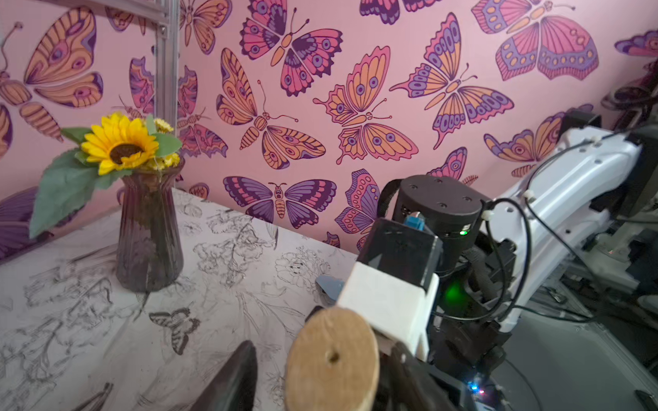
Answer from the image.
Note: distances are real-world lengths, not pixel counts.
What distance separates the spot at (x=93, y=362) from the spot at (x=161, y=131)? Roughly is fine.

About 305 mm

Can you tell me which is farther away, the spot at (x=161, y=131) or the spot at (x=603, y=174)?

The spot at (x=161, y=131)

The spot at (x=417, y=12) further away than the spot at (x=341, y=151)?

No

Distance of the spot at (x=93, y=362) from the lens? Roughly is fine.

About 336 mm

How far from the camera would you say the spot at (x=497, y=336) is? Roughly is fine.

About 365 mm

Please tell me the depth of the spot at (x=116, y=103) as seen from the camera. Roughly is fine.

About 574 mm

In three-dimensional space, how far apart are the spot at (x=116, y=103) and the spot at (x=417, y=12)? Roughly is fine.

About 670 mm

